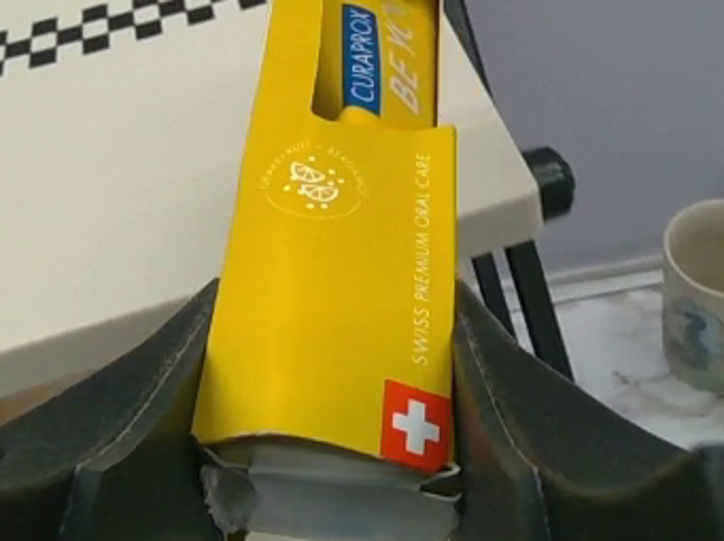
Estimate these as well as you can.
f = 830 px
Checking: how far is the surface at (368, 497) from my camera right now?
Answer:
approximately 11.7cm
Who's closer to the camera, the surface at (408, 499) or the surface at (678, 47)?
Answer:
the surface at (408, 499)
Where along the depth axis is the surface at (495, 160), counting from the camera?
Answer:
approximately 27.5cm
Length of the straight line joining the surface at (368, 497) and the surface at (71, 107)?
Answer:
approximately 27.4cm
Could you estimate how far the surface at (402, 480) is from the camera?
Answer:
approximately 11.5cm
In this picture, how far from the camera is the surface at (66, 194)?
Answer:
approximately 30.8cm
